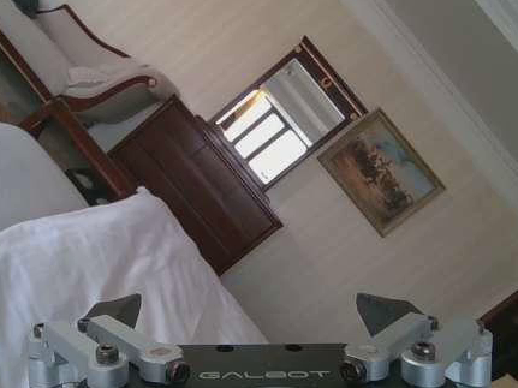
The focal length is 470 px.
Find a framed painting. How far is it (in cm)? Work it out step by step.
Pixel: (373, 163)
Opposite edges: (347, 131), (414, 212)
Size in pixels = sqrt((414 - 347)^2 + (212 - 131)^2) = 105 px
True size: about 81.2 cm
Depth = focal length * true size / size in pixels = 470 * 81.2 / 105 = 363.5 cm
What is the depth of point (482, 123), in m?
3.51
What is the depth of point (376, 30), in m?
3.60
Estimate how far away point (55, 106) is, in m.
1.78
